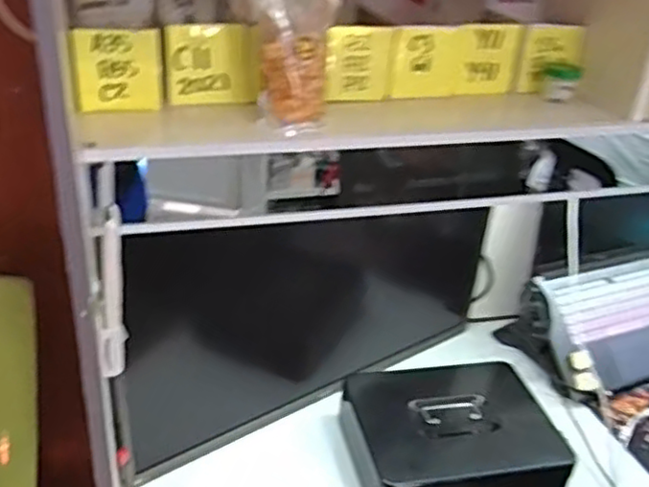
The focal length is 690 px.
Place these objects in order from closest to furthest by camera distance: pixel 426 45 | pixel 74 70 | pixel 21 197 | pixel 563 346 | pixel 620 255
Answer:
1. pixel 74 70
2. pixel 426 45
3. pixel 21 197
4. pixel 563 346
5. pixel 620 255

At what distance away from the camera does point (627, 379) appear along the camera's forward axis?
4.118ft

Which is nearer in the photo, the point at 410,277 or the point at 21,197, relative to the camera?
the point at 21,197

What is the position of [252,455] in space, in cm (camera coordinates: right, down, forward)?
(-11.3, 33.4, 106.1)

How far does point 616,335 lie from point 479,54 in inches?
24.84

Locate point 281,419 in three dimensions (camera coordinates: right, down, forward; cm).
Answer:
(-7.1, 28.9, 111.4)

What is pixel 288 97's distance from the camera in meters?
0.79

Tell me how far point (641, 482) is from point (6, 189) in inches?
42.98

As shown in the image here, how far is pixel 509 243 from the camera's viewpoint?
4.175 ft

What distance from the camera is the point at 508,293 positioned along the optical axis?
1316mm

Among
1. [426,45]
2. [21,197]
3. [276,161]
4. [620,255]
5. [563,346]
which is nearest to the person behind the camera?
[426,45]

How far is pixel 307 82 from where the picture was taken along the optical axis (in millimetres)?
784

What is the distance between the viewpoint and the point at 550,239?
1.23m

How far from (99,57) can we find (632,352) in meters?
1.05

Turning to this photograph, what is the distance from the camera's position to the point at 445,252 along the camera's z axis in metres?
1.44

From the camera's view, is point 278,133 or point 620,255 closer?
point 278,133

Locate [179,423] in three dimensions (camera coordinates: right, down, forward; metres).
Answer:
(-0.315, 0.392, 1.470)

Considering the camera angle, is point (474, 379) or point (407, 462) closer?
point (407, 462)

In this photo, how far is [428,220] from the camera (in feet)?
4.75

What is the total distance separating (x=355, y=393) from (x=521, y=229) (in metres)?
0.43

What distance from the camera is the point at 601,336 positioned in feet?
4.14

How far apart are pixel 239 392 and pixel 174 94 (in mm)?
835

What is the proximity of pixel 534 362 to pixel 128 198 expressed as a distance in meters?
0.93
